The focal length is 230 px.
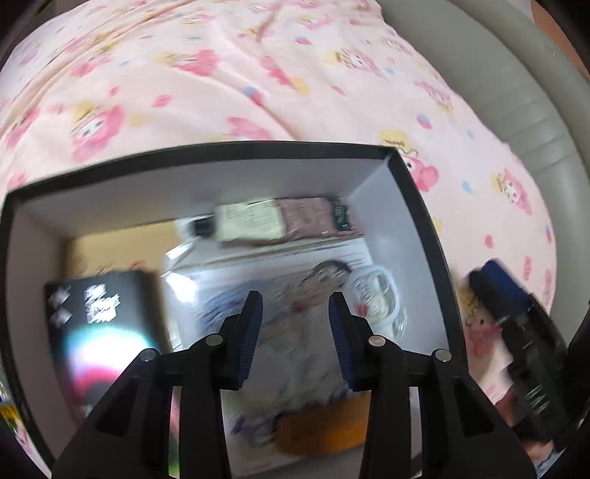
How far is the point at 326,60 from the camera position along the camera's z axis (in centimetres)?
28.4

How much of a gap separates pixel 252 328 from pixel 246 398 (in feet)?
0.27

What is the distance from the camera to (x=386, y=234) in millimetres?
197

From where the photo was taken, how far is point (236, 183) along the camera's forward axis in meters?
0.15

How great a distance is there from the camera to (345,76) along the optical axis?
0.916ft

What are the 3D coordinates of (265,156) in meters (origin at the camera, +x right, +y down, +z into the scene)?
(-0.018, -0.054, 0.137)

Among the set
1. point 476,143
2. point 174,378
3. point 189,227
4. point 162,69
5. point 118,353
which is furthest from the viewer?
point 476,143

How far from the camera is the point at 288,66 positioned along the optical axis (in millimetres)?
261

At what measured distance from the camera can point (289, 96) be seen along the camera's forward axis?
238 millimetres

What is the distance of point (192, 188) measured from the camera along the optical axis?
0.474ft

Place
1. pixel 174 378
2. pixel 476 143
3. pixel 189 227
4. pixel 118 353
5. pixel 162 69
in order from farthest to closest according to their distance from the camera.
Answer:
pixel 476 143 > pixel 162 69 > pixel 189 227 > pixel 118 353 > pixel 174 378

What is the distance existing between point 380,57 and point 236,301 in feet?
1.56

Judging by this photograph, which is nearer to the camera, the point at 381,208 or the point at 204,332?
the point at 204,332

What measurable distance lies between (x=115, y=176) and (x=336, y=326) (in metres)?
0.15

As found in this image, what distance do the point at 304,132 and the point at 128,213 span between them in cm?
20.1

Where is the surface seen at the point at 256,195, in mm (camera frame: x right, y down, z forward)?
(-29, -36, 176)

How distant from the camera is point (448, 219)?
231mm

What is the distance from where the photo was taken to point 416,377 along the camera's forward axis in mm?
62

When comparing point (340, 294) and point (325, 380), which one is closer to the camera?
point (340, 294)

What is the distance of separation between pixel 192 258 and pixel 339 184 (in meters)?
0.14

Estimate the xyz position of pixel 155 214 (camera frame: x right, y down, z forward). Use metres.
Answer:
(-0.112, -0.021, 0.158)

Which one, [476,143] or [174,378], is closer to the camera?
[174,378]

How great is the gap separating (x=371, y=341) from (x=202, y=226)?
0.477ft
